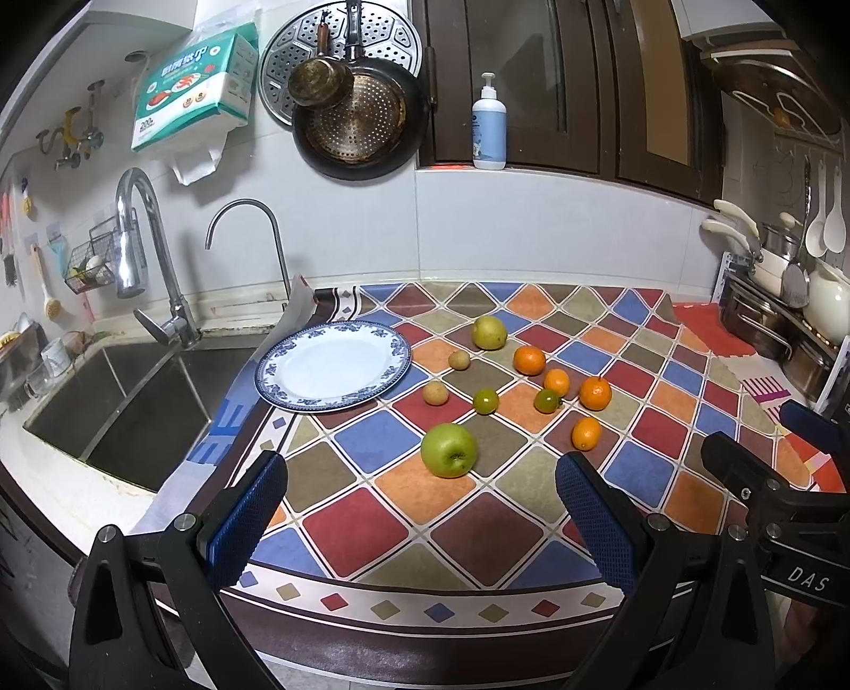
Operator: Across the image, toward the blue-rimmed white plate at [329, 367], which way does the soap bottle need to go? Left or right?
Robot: left
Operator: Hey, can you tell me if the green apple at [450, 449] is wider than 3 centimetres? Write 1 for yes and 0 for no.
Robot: 1
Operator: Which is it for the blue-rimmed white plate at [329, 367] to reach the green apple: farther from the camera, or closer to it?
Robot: closer
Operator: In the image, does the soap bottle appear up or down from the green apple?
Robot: up
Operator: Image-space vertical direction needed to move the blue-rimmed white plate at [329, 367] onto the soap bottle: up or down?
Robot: up
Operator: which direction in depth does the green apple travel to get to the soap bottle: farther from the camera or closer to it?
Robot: farther
